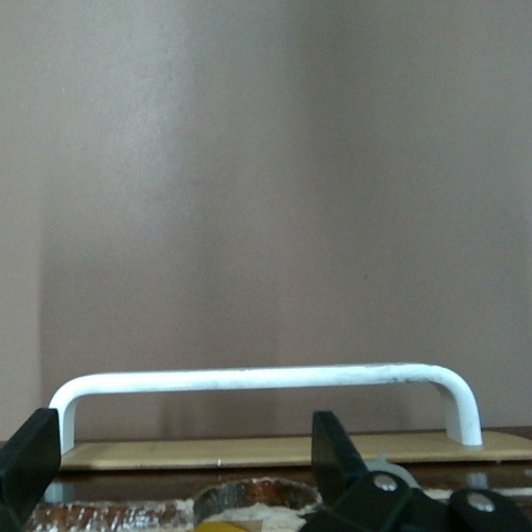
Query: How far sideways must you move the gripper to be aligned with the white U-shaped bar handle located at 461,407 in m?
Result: right 0.125 meters
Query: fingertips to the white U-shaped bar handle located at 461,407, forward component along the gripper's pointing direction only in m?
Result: about 0.032 meters
